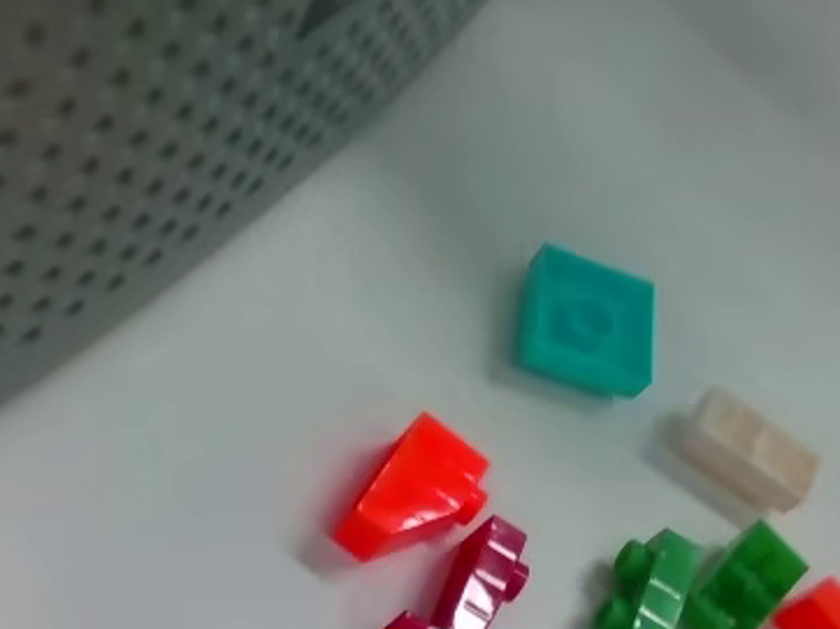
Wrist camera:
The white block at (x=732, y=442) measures 1.9 centimetres across.
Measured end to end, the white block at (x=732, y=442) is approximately 3.3 centimetres.
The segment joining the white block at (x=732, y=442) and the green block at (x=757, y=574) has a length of 3.3 centimetres.
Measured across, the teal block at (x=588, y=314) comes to 3.4 centimetres.
